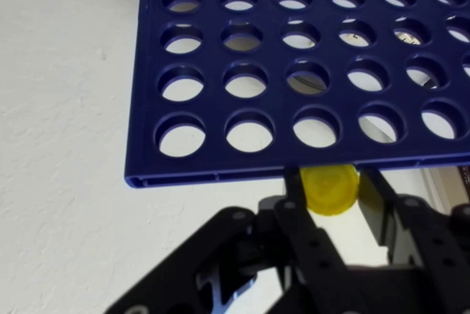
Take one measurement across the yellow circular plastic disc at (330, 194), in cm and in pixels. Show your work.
True size ≈ 2.3 cm
Edge pixels: (329, 165), (331, 215)
Apparent size = sqrt((331 - 329)^2 + (215 - 165)^2) = 50 px
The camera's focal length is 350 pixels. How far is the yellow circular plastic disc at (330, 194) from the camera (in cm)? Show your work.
Depth = focal length * true size / apparent size = 350 * 2.3 / 50 = 16.1 cm
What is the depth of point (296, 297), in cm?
8.6
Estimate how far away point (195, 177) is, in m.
0.169
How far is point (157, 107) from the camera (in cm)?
17.3
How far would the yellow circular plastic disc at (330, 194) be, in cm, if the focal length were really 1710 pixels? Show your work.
Depth = focal length * true size / apparent size = 1710 * 2.3 / 50 = 78.7 cm
